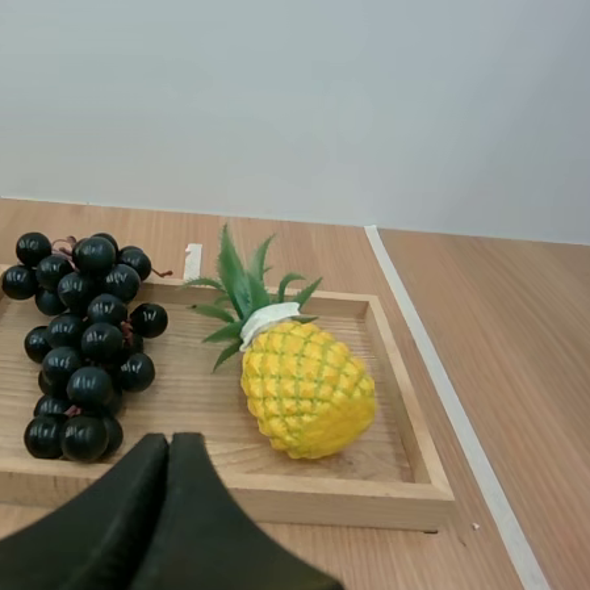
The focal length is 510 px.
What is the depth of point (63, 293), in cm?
27.8
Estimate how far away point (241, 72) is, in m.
0.404
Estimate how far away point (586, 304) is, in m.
0.411
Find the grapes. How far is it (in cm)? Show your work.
Position in the image: (84, 343)
Edges: (25, 352), (162, 332)
Size in pixels = √((162 − 25)² + (352 − 332)²) = 138 px
Real size ≈ 7.4 cm
Depth = focal length × real size ÷ size in pixels = 510 × 7.4 ÷ 138 = 27.3 cm
